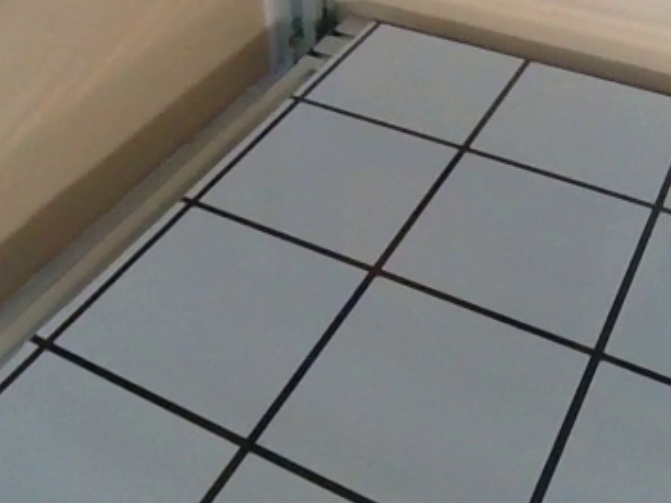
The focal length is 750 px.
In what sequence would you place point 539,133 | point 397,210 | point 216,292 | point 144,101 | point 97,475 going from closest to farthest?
point 97,475 → point 216,292 → point 397,210 → point 539,133 → point 144,101

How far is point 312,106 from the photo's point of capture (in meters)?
0.424

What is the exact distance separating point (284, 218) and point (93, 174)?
0.413ft

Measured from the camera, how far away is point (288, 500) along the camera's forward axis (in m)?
0.251

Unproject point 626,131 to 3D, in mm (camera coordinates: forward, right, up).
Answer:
(399, 155, 64)

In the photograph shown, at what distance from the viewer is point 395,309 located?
0.313 m

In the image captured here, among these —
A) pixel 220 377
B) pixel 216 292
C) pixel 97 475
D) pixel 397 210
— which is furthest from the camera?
pixel 397 210

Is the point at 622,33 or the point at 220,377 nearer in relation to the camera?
the point at 220,377

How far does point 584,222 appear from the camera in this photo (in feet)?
1.144

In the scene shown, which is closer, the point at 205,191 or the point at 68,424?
the point at 68,424

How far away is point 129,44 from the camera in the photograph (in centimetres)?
41.3

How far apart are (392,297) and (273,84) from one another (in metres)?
0.200

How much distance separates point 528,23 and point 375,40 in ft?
0.309

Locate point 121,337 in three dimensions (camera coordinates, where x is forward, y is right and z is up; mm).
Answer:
(307, -87, -35)

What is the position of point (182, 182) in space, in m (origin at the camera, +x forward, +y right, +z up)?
(0.388, -0.078, 0.035)

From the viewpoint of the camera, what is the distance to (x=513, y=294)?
1.040 ft

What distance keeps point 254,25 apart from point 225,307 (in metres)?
0.258

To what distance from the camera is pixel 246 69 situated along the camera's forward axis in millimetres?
515

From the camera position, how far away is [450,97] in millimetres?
427

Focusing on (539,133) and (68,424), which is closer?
(68,424)

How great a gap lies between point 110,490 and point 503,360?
0.507 ft

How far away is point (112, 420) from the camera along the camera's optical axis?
0.277m

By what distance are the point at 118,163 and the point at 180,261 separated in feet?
0.388
